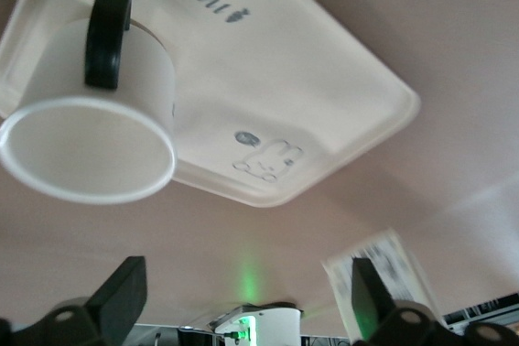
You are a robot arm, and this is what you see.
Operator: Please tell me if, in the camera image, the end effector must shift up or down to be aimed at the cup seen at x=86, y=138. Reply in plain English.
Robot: Move the hand up.
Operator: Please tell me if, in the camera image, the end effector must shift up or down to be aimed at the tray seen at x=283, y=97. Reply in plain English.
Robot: Move the hand up.
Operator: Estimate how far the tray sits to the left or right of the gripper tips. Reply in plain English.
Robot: Best guess: 2.0 cm to the right.
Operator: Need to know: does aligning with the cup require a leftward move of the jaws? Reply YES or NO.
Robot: YES.
